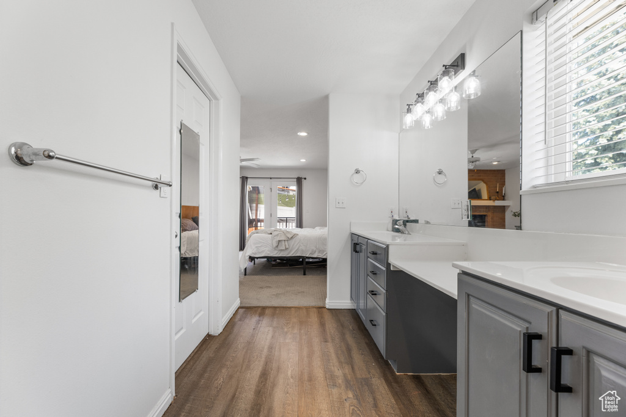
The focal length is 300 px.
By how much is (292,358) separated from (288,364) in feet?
0.26

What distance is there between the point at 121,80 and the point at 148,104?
22 centimetres

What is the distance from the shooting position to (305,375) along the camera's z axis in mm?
1912

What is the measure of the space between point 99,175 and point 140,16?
756 mm

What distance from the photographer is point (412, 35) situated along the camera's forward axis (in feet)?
7.48

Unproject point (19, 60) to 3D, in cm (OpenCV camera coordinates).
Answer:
(-73, -37, 75)

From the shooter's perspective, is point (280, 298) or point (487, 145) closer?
point (487, 145)

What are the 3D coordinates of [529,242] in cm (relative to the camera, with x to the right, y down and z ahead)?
(104, 16, 146)

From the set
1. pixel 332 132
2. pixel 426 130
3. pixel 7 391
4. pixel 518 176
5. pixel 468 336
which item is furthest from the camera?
pixel 332 132

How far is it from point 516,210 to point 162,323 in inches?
75.2

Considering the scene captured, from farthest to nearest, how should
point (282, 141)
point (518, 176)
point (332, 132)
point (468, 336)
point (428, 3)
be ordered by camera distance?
1. point (282, 141)
2. point (332, 132)
3. point (428, 3)
4. point (518, 176)
5. point (468, 336)

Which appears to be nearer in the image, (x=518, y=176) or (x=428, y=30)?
(x=518, y=176)

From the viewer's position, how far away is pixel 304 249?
17.7ft

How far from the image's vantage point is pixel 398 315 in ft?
6.43

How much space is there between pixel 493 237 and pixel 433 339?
0.75 m

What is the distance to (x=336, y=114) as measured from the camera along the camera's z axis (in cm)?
338

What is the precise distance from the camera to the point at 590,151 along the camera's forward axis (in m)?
1.22

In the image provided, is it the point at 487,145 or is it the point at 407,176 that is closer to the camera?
the point at 487,145

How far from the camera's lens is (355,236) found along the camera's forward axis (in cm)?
311

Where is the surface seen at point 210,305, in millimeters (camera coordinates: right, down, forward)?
(-857, 814, 2523)

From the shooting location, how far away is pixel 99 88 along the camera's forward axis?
1052mm

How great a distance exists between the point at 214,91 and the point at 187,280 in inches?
58.1

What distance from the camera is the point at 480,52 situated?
1.92 metres
